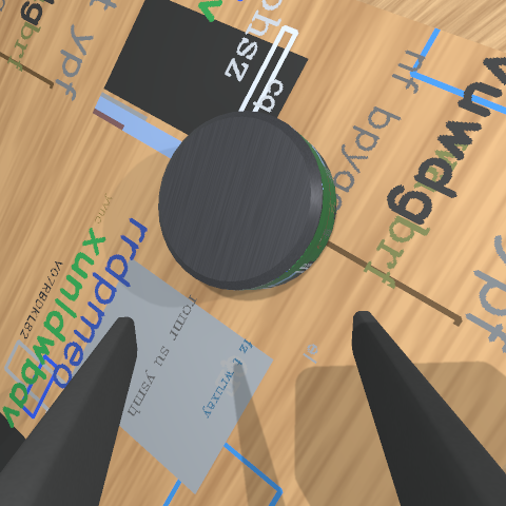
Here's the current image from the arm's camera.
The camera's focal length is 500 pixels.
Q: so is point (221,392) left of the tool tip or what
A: yes
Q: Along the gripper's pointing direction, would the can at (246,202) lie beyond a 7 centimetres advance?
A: yes
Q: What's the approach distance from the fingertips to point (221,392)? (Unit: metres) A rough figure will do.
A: 0.11
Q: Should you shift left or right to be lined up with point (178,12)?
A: left
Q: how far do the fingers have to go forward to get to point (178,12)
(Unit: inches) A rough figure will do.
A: 8
